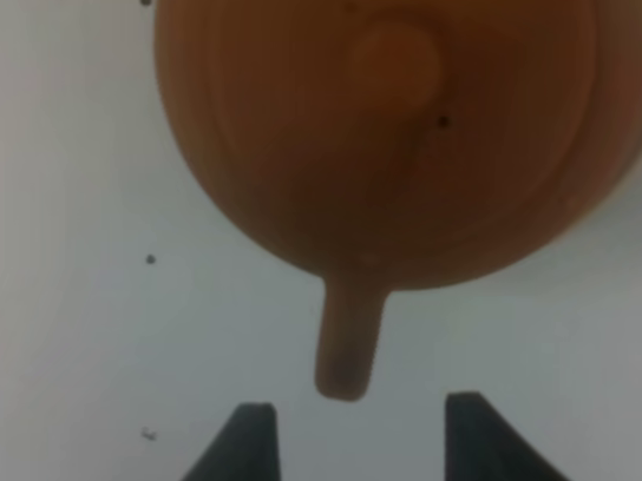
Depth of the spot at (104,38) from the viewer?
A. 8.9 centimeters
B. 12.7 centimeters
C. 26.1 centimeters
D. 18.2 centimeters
D. 18.2 centimeters

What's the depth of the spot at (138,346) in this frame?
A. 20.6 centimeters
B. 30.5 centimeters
A. 20.6 centimeters

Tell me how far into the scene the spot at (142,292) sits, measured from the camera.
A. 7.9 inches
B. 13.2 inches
A. 7.9 inches

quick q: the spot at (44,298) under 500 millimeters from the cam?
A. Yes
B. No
A. Yes

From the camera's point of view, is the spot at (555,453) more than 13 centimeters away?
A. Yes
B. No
A. Yes

